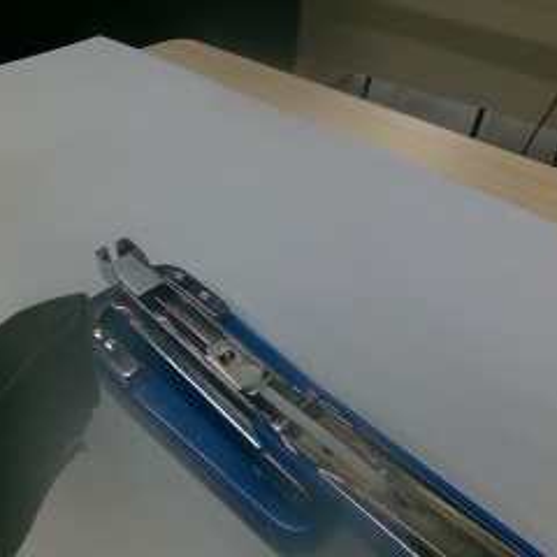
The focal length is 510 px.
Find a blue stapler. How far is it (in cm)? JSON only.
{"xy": [300, 465], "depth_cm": 14.8}
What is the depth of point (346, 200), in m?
0.298
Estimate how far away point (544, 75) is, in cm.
121.3
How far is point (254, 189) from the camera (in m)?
0.306
